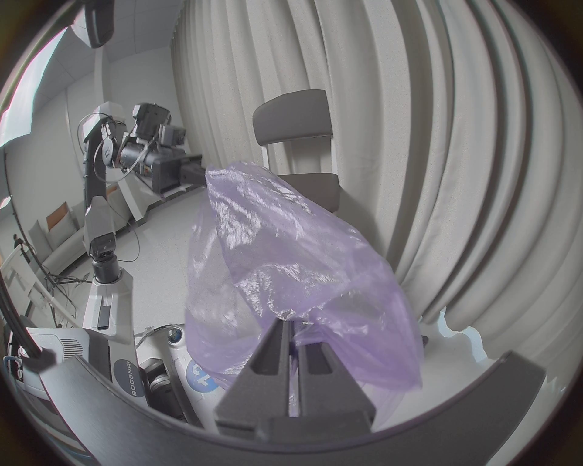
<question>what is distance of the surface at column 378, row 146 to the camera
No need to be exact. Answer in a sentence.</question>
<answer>The surface at column 378, row 146 appears at a camera distance of 17 in.</answer>
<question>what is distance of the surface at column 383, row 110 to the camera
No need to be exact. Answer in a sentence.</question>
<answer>The surface at column 383, row 110 appears at a camera distance of 14 in.</answer>
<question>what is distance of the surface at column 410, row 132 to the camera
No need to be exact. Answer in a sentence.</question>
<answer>The surface at column 410, row 132 appears at a camera distance of 11 in.</answer>
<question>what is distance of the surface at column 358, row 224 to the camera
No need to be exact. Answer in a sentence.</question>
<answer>The surface at column 358, row 224 appears at a camera distance of 25 in.</answer>
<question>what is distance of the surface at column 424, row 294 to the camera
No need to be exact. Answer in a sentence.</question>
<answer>The surface at column 424, row 294 appears at a camera distance of 16 in.</answer>
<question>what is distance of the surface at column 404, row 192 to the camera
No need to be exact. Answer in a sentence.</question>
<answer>The surface at column 404, row 192 appears at a camera distance of 15 in.</answer>
